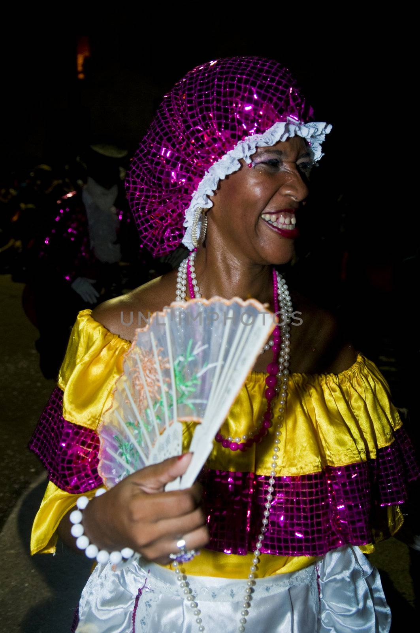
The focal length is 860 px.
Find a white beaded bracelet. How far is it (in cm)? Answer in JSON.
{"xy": [85, 540], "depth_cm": 96.1}
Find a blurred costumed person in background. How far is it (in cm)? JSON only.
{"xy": [78, 254], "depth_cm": 267.6}
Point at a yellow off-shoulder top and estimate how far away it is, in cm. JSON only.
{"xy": [304, 446], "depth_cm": 113.5}
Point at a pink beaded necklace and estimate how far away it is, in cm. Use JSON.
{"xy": [268, 380], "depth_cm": 117.3}
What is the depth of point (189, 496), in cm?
86.3
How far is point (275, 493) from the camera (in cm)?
112.0
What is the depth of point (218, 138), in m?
1.166
